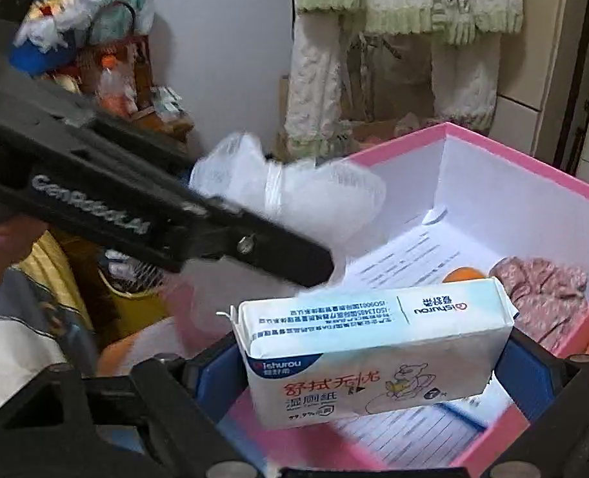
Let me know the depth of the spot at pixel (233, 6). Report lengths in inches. 54.6 inches
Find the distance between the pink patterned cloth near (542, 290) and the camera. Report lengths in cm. 34.3 centimeters
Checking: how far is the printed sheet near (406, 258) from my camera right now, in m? 0.433 meters
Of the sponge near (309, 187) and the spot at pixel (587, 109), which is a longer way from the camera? the spot at pixel (587, 109)
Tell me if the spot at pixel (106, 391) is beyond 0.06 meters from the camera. yes
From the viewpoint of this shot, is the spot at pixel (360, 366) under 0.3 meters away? yes
